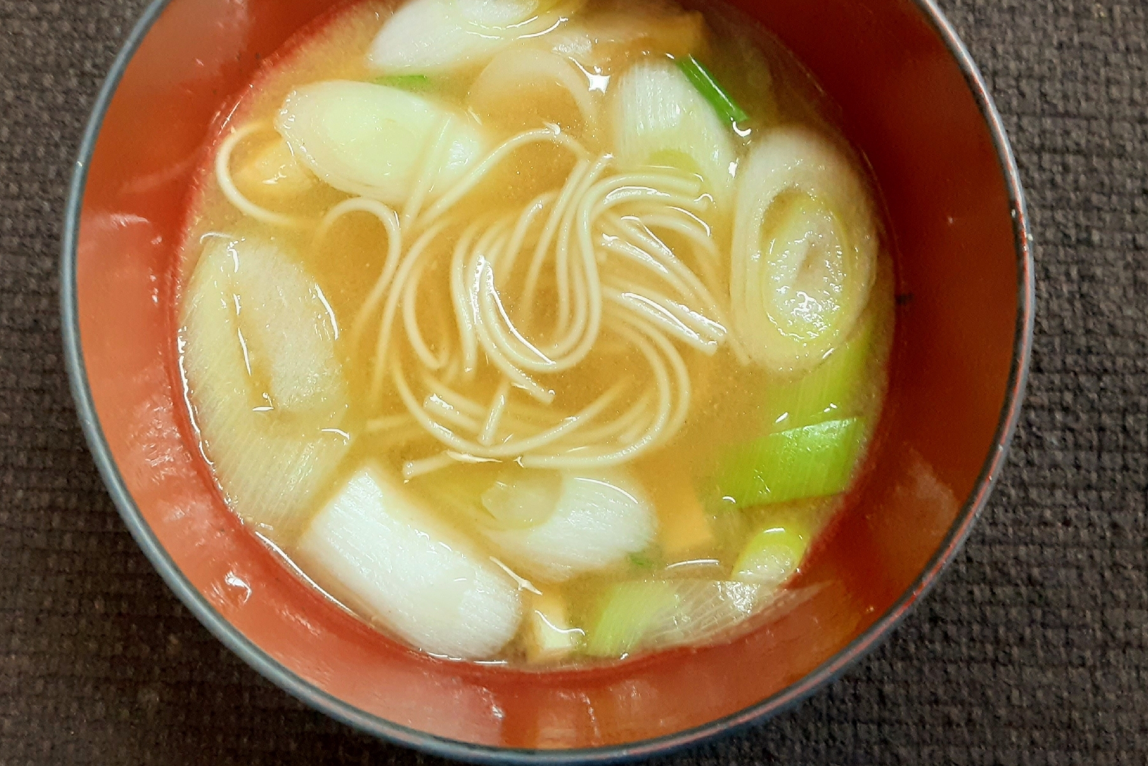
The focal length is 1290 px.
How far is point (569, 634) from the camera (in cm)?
16.8
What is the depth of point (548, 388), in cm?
17.8
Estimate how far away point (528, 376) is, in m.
0.177
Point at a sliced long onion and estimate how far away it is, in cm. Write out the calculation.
Pixel: (264, 380)
Opposite edges: (241, 238), (289, 539)
Size in pixels = √((289 − 241)² + (539 − 238)²) = 305 px
True size ≈ 4.2 cm
Distance from the camera = focal length × true size ÷ size in pixels = 1290 × 4.2 ÷ 305 = 17.8 cm
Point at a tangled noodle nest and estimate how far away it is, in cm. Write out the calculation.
Pixel: (531, 309)
Opposite edges: (242, 210), (721, 305)
Size in pixels = √((721 − 242)² + (305 − 210)²) = 488 px
True size ≈ 6.8 cm
Distance from the camera = focal length × true size ÷ size in pixels = 1290 × 6.8 ÷ 488 = 18.0 cm
